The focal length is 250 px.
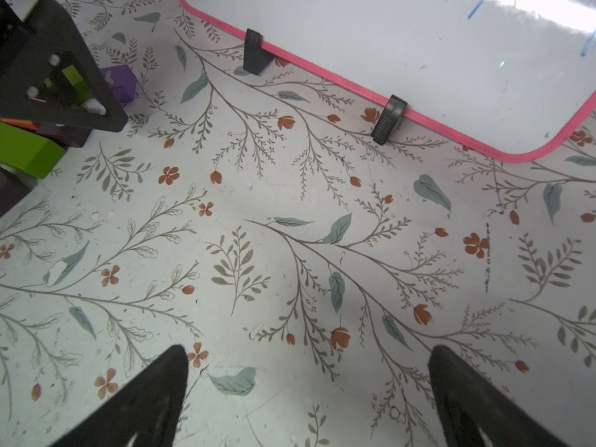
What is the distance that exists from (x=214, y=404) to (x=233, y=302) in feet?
0.175

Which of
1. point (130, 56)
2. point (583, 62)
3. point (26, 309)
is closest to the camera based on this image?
point (583, 62)

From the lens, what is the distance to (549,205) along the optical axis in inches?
6.84

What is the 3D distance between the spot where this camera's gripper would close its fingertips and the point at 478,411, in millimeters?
53

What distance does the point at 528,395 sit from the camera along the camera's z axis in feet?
0.446

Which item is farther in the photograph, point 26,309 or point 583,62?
point 26,309

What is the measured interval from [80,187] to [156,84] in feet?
0.371

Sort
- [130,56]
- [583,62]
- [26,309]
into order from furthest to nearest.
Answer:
[130,56], [26,309], [583,62]

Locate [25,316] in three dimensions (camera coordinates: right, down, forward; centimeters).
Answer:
(-18.2, 5.8, 17.7)

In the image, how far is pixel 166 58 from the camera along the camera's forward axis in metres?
0.264

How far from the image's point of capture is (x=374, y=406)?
0.462 ft

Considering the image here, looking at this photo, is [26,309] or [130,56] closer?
[26,309]

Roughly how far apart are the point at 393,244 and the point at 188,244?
14.8 cm

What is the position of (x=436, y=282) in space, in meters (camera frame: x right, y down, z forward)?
(0.092, 0.036, 0.162)

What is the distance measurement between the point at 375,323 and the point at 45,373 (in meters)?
0.206

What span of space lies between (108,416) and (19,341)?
171 millimetres

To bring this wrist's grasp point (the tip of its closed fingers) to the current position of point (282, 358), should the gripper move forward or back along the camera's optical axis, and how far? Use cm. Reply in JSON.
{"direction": "forward", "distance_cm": 5.8}

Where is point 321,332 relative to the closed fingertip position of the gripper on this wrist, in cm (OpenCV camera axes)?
(1.0, 1.4, 6.1)

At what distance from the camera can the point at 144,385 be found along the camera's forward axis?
0.076 metres

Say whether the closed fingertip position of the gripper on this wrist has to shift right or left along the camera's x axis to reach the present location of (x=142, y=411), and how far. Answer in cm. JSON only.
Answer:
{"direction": "left", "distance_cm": 4.9}

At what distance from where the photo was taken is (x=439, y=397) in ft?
0.293

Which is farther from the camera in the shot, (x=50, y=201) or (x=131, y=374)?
(x=50, y=201)

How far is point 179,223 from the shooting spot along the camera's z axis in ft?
0.632

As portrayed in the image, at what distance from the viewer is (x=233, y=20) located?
231mm

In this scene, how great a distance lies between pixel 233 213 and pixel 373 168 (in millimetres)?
114

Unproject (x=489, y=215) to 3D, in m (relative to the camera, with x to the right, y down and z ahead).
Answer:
(0.139, -0.006, 0.175)

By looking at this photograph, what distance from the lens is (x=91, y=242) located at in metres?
0.193
